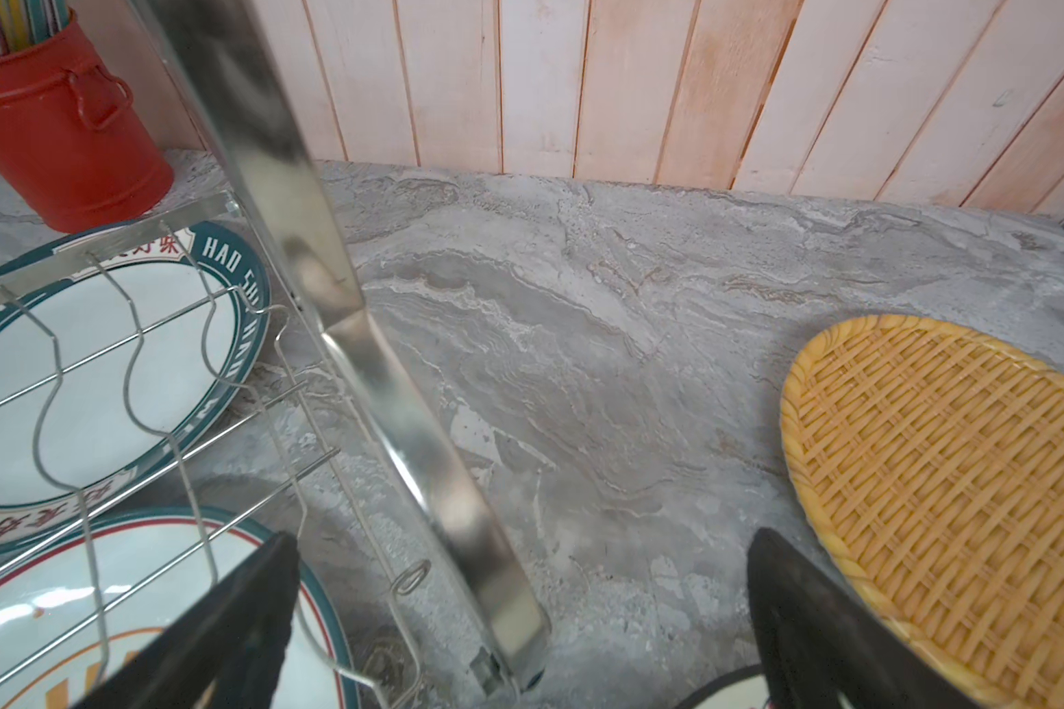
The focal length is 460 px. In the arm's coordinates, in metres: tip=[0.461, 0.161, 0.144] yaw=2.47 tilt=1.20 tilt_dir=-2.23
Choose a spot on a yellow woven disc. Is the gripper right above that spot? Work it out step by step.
Yellow woven disc: at (1007, 522)
Spot straight below the gripper: (523, 648)
Offset right in the image ≈ 0.225 m
Offset up in the image ≈ 0.042 m
Image right, in the arm's axes = (cos(yaw), sin(yaw)) = (cos(2.47), sin(2.47)) = (-0.783, 0.622)
Image up, in the arm's axes = (-sin(yaw), cos(yaw)) = (-0.622, -0.783)
Move = offset right · image right + offset up · image up = 0.225 · (-0.783, 0.622) + 0.042 · (-0.622, -0.783) = (-0.202, 0.107) m
New position = tip + move = (0.461, 0.161) + (-0.202, 0.107) = (0.259, 0.268) m
Length of the move = √((-0.202)² + 0.107²) = 0.229 m
Lined up (within 0.02 m)? 0.229 ≥ 0.02, so no
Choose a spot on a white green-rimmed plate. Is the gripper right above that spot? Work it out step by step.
White green-rimmed plate: at (2, 505)
Spot straight below the gripper: (523, 648)
Offset right in the image ≈ -0.250 m
Offset up in the image ≈ 0.054 m
Image right, in the arm's axes = (cos(yaw), sin(yaw)) = (cos(2.47), sin(2.47)) = (-0.783, 0.622)
Image up, in the arm's axes = (-sin(yaw), cos(yaw)) = (-0.622, -0.783)
Move = offset right · image right + offset up · image up = -0.250 · (-0.783, 0.622) + 0.054 · (-0.622, -0.783) = (0.162, -0.198) m
New position = tip + move = (0.461, 0.161) + (0.162, -0.198) = (0.623, -0.037) m
Length of the move = √(0.162² + (-0.198)²) = 0.256 m
Lined up (within 0.02 m)? 0.256 ≥ 0.02, so no
